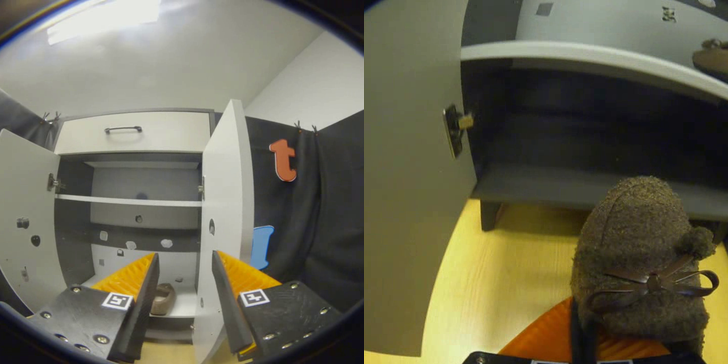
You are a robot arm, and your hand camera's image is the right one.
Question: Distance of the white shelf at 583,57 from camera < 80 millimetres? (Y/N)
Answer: N

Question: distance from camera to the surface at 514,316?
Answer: around 296 millimetres

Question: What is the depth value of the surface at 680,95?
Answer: around 418 millimetres

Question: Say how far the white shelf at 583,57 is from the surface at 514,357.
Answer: around 233 millimetres

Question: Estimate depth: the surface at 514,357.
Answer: around 59 millimetres

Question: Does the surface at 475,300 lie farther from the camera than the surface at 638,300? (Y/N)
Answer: Y

